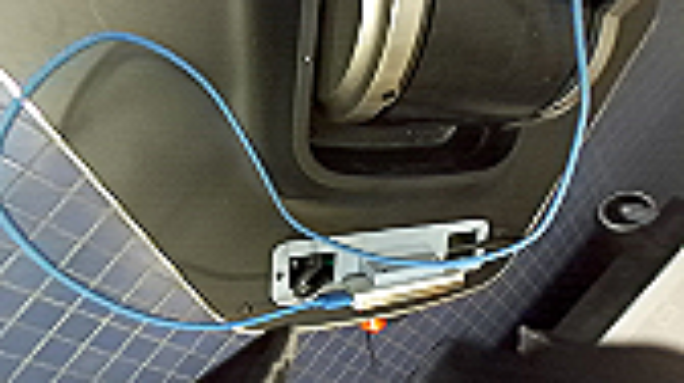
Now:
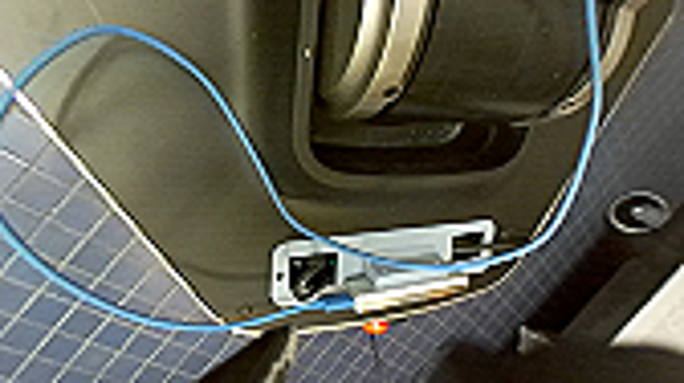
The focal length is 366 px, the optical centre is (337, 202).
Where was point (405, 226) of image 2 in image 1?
[396, 226]
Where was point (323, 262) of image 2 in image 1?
[320, 262]
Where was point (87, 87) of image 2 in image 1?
[90, 91]
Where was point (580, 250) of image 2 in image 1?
[571, 248]
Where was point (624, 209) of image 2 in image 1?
[613, 209]
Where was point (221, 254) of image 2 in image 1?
[222, 254]
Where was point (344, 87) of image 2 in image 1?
[343, 91]
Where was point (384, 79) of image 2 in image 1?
[383, 83]
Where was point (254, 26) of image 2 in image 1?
[254, 31]
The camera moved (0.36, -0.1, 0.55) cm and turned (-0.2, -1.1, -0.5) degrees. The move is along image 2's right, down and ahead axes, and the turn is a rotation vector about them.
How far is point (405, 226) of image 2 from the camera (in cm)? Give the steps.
Match in image 1: (396, 226)
Lens distortion: small
Corrected for the turn = (396, 226) rotated by (0.2, 1.1, 0.5) degrees = (403, 225)
Shift in x = 403 − 405 = -2 px, too small to triangulate
Depth by eye ≈ 30.2 cm
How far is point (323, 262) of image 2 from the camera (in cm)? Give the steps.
Match in image 1: (320, 262)
Lens distortion: small
Corrected for the turn = (320, 262) rotated by (0.2, 1.1, 0.5) degrees = (327, 261)
Shift in x = 327 − 323 = 4 px, too small to triangulate
Depth by eye ≈ 27.6 cm
